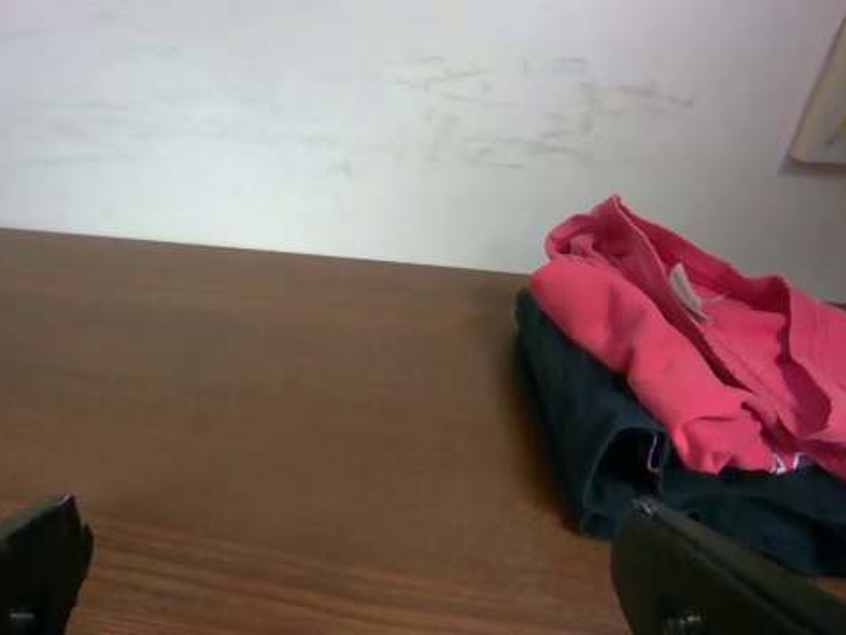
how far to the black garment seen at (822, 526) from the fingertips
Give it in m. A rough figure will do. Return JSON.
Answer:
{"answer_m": 0.32}
